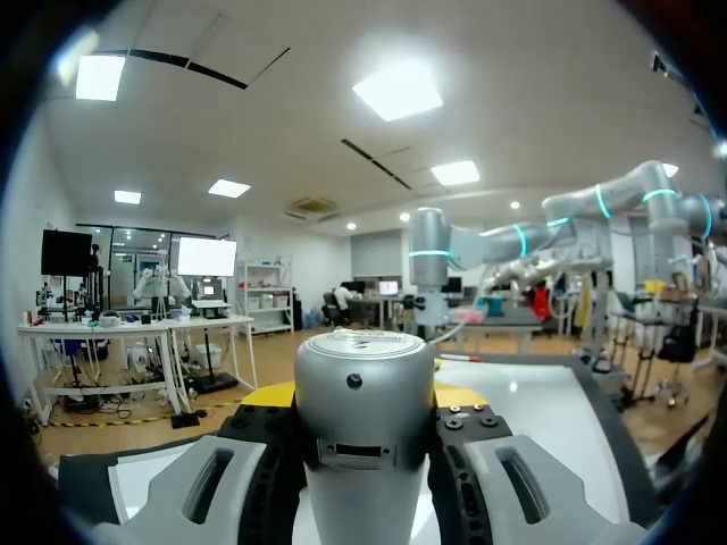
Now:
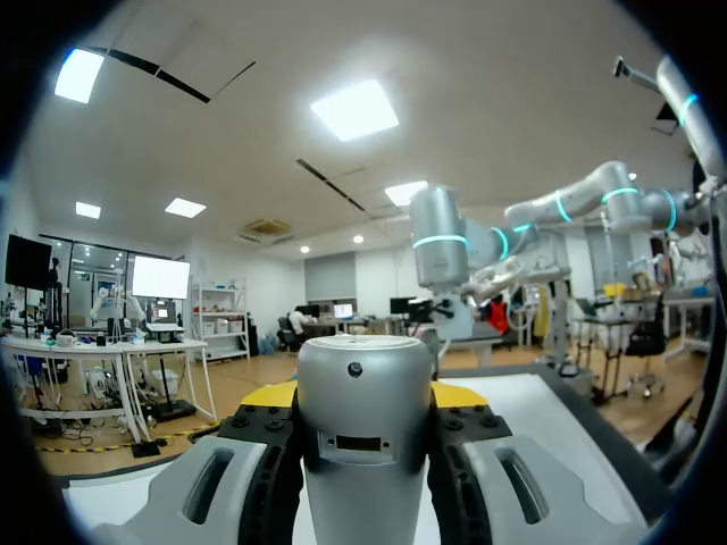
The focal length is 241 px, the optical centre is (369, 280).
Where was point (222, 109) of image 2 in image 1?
[260, 94]
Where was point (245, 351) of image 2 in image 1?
[290, 325]
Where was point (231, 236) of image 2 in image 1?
[276, 214]
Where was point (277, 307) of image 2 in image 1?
[323, 282]
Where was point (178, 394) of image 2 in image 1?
[222, 367]
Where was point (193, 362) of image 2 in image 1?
[238, 336]
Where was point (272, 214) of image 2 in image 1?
[317, 192]
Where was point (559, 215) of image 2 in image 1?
[599, 209]
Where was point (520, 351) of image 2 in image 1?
[559, 340]
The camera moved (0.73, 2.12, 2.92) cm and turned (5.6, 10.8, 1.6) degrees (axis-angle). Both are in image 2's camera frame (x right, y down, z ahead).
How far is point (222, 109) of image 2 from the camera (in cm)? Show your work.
Match in image 1: (260, 94)
Lens distortion: too large to triangulate
Estimated depth ≈ 139.2 cm
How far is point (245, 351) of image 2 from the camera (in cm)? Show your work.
Match in image 1: (290, 325)
Lens distortion: too large to triangulate
Estimated depth ≈ 439.9 cm
